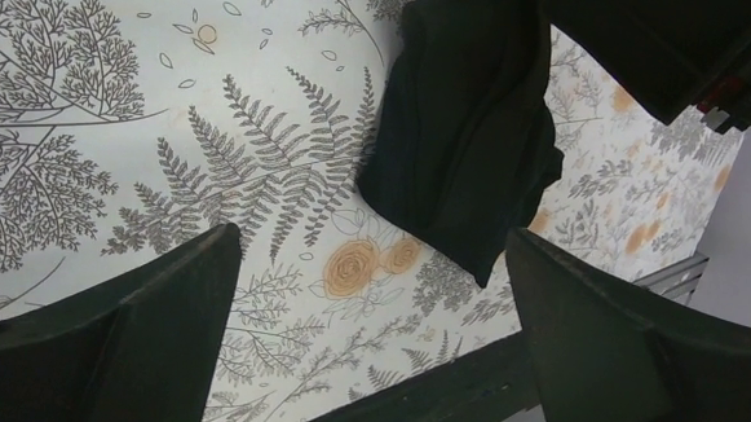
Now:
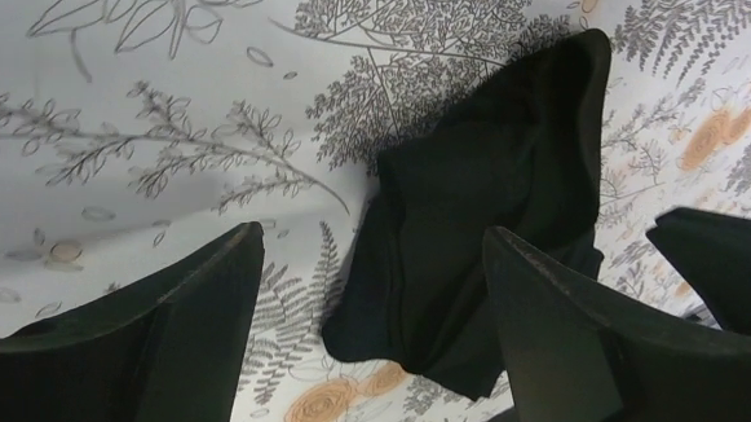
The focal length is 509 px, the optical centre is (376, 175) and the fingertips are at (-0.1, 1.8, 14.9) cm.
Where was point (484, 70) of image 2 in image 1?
out of view
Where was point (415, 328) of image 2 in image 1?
[425, 189]
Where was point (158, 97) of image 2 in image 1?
out of view
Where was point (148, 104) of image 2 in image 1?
out of view
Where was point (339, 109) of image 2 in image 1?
out of view
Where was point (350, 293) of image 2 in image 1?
[380, 144]
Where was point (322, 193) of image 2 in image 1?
[367, 39]
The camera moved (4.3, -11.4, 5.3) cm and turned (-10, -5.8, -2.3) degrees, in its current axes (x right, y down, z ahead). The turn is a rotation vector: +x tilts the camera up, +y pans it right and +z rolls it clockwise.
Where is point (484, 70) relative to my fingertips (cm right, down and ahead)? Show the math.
In image 1: out of view, so can't triangulate
Depth ≈ 18.9 cm
Right of the camera = (x - centre x) × depth / focal length = (484 - 376) × 18.9 / 509 = 4.0 cm
Down from the camera = (y - centre y) × depth / focal length = (70 - 175) × 18.9 / 509 = -3.9 cm
From the fingertips = (right, down, depth) - fingertips = (4.0, -3.9, 18.9) - (-0.1, 1.8, 14.9) = (4.1, -5.7, 4.0) cm
Is that point where the fingertips would close? no
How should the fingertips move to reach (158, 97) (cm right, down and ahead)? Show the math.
In image 1: out of view, so can't triangulate
Depth ≈ 13.2 cm
Right of the camera = (x - centre x) × depth / focal length = (158 - 376) × 13.2 / 509 = -5.7 cm
Down from the camera = (y - centre y) × depth / focal length = (97 - 175) × 13.2 / 509 = -2.0 cm
From the fingertips = (right, down, depth) - fingertips = (-5.7, -2.0, 13.2) - (-0.1, 1.8, 14.9) = (-5.6, -3.8, -1.7) cm
Is that point where the fingertips would close? no
